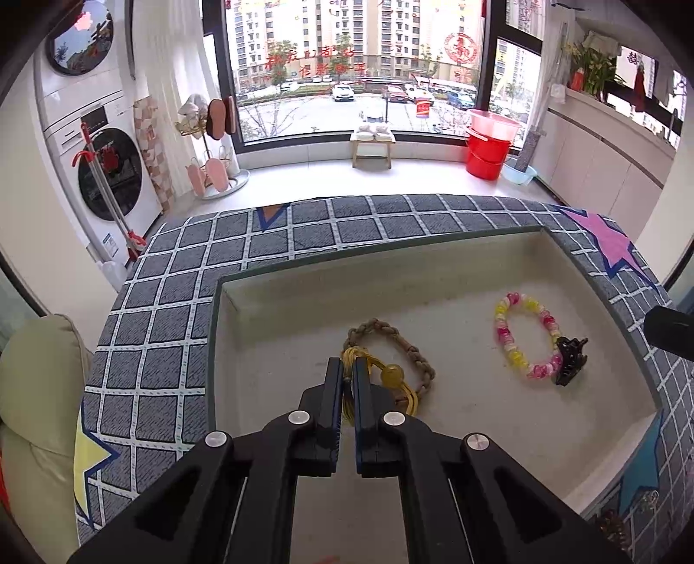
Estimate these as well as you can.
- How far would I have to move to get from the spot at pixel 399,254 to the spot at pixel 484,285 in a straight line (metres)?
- Somewhere around 0.077 metres.
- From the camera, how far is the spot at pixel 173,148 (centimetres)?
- 119.0 centimetres.
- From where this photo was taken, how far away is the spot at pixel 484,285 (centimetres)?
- About 19.7 centimetres from the camera.
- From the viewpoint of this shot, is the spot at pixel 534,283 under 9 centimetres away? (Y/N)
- N
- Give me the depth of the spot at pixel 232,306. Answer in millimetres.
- The depth is 173 millimetres.
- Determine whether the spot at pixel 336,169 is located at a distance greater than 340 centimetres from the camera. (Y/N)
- N
